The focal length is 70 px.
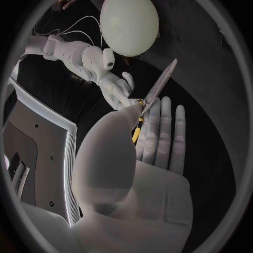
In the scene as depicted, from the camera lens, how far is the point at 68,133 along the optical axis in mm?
1247

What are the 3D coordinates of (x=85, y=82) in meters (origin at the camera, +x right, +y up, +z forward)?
(-0.737, 0.626, 1.042)

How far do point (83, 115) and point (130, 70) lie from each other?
1.223 metres

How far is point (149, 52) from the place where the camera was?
27.3 centimetres

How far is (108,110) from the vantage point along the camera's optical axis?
947 mm

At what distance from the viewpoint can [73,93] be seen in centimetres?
107.8

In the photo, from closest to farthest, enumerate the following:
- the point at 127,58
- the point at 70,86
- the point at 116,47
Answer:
the point at 116,47 < the point at 127,58 < the point at 70,86

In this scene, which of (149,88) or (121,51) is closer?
(121,51)

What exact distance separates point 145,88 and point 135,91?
0.393 ft

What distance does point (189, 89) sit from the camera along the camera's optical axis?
0.179 metres

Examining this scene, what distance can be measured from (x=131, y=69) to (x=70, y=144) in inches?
63.18

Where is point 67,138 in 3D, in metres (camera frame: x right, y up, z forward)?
(-1.267, -0.199, 1.183)

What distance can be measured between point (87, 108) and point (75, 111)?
1.088 ft

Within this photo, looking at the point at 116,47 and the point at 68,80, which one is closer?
the point at 116,47

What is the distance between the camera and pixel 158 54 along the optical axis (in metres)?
0.222

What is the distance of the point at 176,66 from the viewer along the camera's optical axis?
0.176 metres

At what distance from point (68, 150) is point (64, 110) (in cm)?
71.0

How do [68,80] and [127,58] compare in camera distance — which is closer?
[127,58]

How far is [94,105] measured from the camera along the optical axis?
1233mm

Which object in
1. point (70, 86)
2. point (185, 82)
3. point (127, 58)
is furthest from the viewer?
point (70, 86)

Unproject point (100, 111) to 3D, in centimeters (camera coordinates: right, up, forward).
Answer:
(-42.2, 19.3, 105.4)

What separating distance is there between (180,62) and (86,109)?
1.600 meters

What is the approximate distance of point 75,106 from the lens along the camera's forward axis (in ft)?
4.160
